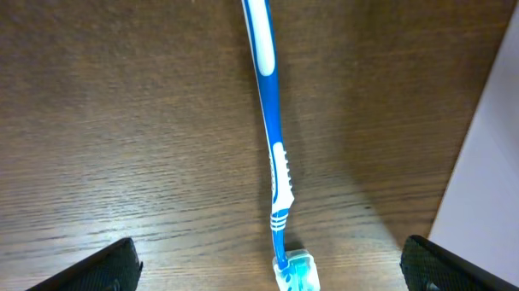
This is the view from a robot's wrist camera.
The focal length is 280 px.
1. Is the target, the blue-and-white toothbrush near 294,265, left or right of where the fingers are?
Right.
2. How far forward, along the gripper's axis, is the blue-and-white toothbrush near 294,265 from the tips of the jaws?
4.3 cm.
